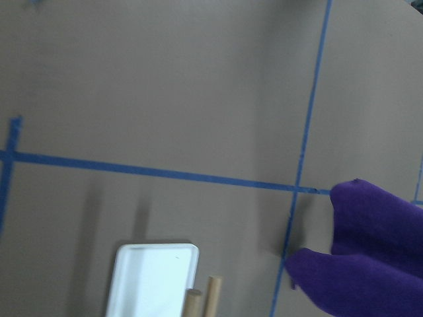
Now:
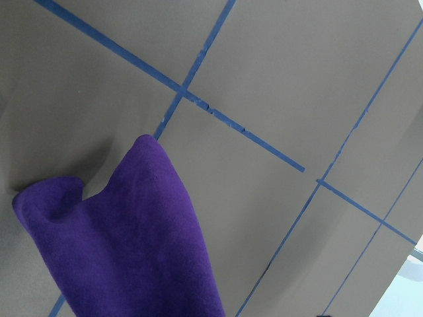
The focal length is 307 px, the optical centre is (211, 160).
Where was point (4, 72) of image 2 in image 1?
[197, 234]
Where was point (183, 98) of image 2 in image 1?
[298, 192]
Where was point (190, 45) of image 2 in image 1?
[292, 155]
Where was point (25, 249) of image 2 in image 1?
out of view
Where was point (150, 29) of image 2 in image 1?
[266, 160]
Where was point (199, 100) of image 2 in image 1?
[309, 189]
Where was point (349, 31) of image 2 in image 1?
[393, 80]
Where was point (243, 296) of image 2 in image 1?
out of view
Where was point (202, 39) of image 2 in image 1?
[298, 147]
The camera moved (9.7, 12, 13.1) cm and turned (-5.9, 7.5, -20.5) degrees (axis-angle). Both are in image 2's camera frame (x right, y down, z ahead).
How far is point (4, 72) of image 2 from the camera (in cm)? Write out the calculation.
Same point in image 1: (197, 234)
Lens distortion: small
Without the rotation = (197, 234) rotated by (5.9, -7.5, 20.5) degrees = (138, 186)
Parallax in x = 138 − 4 = 134 px
Pixels from centre = 138 − 211 = -73 px
Depth = (focal length × move right − pixels from centre × move ahead) / parallax = (307 × 9.7 − (-73) × 13.1) / 134 = (2977.9 − (-956.3)) / 134 = 3934.2 / 134 = 29.4 cm
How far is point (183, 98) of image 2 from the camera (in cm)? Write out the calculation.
Same point in image 1: (298, 192)
Lens distortion: small
Without the rotation = (298, 192) rotated by (5.9, -7.5, 20.5) degrees = (246, 181)
Parallax in y = 181 − 98 = 83 px
Pixels from centre = 181 − 160 = 21 px
Depth = (focal length × move down − pixels from centre × move ahead) / parallax = (307 × 12 − 21 × 13.1) / 83 = (3684 − 275.1) / 83 = 3408.9 / 83 = 41.1 cm
